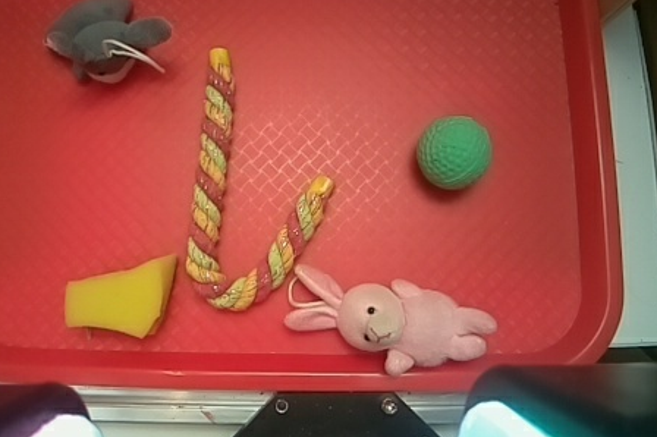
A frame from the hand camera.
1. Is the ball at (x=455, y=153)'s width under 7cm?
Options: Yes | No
Yes
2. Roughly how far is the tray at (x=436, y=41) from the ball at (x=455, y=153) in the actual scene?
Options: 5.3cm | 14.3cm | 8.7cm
8.7cm
